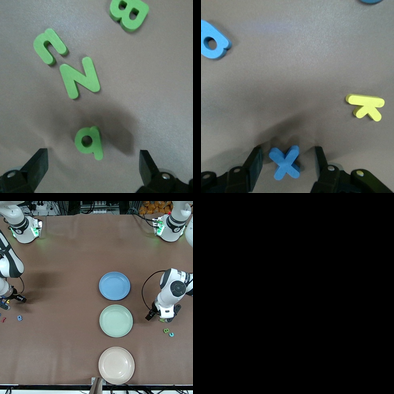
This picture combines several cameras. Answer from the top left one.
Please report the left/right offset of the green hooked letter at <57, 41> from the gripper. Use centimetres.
left by 2.9 centimeters
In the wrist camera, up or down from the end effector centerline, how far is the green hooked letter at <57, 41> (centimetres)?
up by 11.3 centimeters
